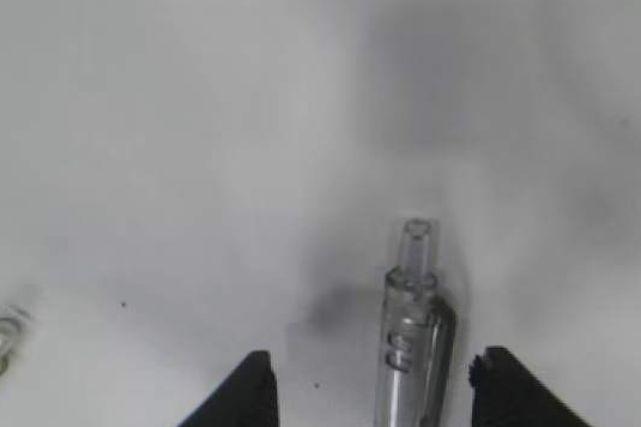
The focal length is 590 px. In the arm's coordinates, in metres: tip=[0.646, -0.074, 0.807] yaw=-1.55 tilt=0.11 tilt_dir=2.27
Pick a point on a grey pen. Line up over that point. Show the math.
Grey pen: pixel (418, 319)
Going straight down, the gripper lands at: (373, 349)
Gap right in the image ≈ 0.009 m
Gap up in the image ≈ 0.010 m
Image right, in the arm's axes = (cos(yaw), sin(yaw)) = (cos(-1.55), sin(-1.55)) = (0.021, -1.000)
Image up, in the arm's axes = (-sin(yaw), cos(yaw)) = (1.000, 0.021)
Move = gap right × image right + gap up × image up = 0.009 × (0.021, -1.000) + 0.010 × (1.000, 0.021) = (0.010, -0.009) m
Target = tip + move = (0.646, -0.074) + (0.010, -0.009) = (0.656, -0.083) m
Length of the move = √(0.010² + (-0.009)²) = 0.013 m
Already lined up (within 0.02 m)? 0.013 < 0.02, so yes
